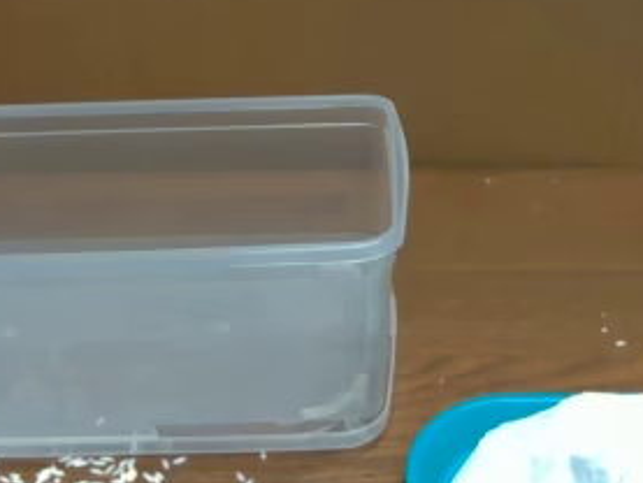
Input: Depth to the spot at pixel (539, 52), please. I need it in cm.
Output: It's roughly 55.9 cm from the lens.
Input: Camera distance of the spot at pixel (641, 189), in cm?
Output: Approximately 55.3 cm.
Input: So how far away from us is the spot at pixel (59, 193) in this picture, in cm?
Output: 47.7 cm from the camera.
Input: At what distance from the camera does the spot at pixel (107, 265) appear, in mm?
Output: Somewhere near 297 mm.
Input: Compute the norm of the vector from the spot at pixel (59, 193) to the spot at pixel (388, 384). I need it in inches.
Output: roughly 9.8 in
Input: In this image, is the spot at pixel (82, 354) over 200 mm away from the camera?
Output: Yes.
